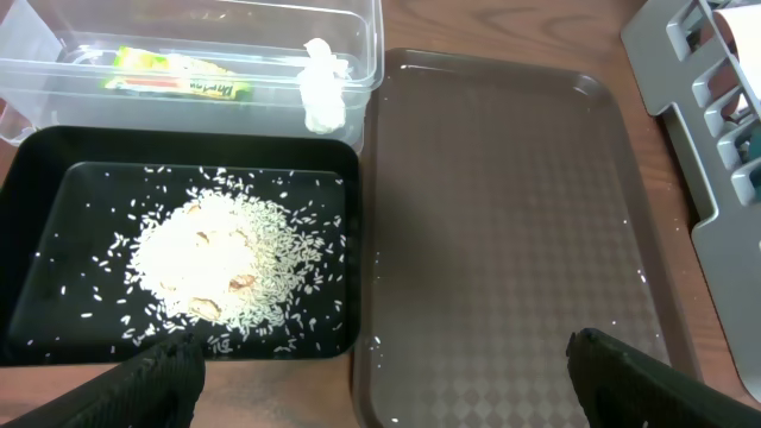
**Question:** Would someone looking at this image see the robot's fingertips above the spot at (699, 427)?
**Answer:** Yes.

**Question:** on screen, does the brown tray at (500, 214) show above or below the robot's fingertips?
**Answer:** Above.

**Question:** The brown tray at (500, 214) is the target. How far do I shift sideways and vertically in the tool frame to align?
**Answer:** Right: 4.5 inches, down: 3.8 inches.

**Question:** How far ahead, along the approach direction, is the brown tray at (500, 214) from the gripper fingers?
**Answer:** 10.8 inches.

